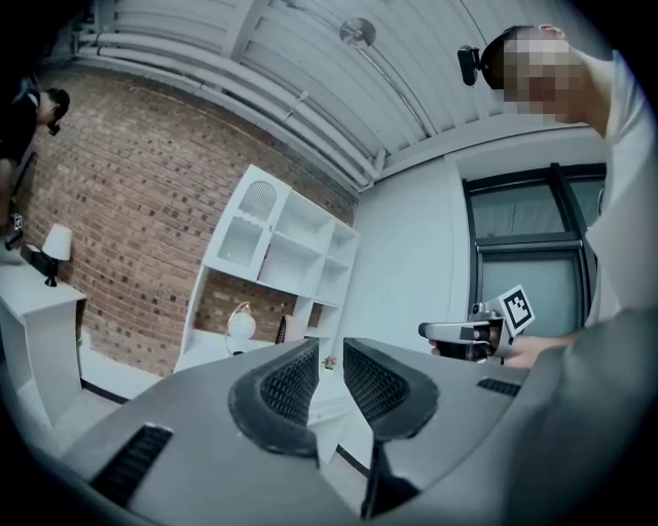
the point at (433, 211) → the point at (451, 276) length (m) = 0.57
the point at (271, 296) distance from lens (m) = 1.20
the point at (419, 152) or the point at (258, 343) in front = point at (258, 343)
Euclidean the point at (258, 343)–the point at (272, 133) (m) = 1.88
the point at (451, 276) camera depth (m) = 0.85
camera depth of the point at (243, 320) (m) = 0.65
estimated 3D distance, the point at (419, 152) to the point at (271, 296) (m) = 1.93
